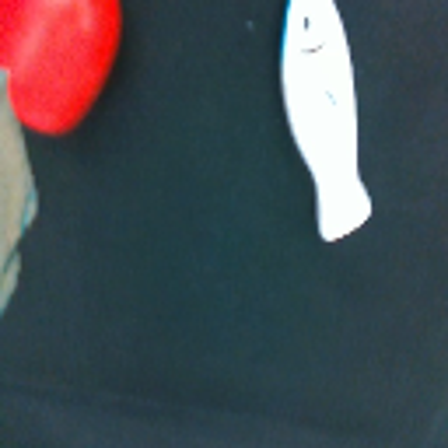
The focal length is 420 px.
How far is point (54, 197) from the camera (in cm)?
23.2
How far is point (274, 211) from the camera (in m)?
0.236
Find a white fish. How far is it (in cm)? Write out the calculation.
Pixel: (316, 89)
Endpoints: (293, 123), (356, 114)
Apparent size = sqrt((356 - 293)^2 + (123 - 114)^2) = 64 px
Actual size ≈ 3.1 cm
Depth = focal length * actual size / apparent size = 420 * 3.1 / 64 = 20.3 cm
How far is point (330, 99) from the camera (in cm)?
21.1
